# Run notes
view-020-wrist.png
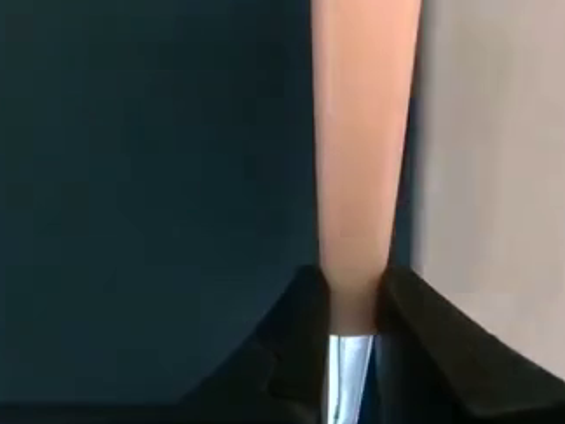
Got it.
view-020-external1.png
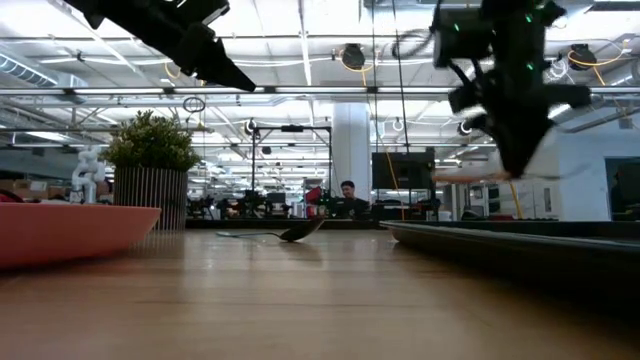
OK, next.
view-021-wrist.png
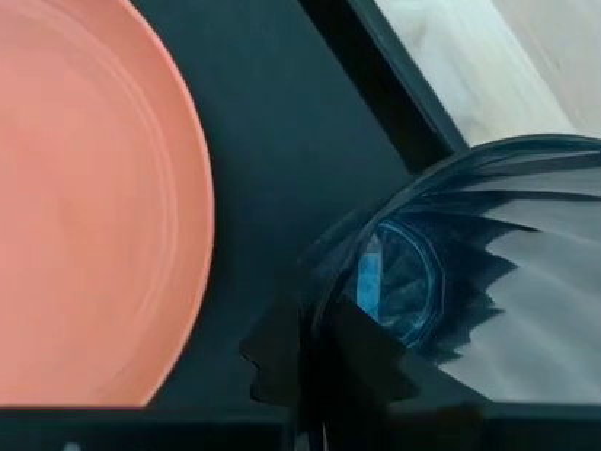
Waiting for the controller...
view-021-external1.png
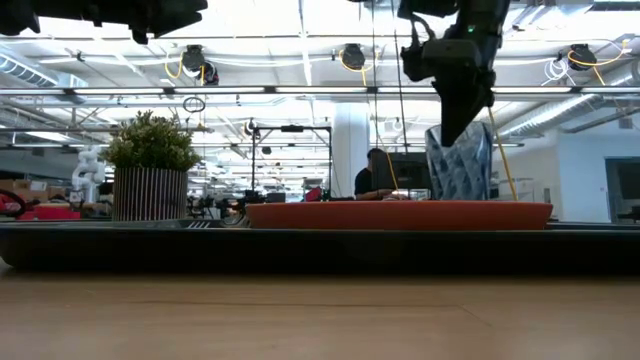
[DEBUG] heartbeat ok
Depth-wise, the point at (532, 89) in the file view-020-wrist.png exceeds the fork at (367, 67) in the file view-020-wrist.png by ten centimetres.
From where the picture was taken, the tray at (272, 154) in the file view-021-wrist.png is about twenty-two centimetres away.
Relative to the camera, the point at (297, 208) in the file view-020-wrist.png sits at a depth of eighteen centimetres.
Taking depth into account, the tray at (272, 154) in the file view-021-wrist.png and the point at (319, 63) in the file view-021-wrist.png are five centimetres apart.
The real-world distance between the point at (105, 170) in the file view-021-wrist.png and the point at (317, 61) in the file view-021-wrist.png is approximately eleven centimetres.
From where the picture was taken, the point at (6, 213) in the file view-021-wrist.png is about twenty-one centimetres away.
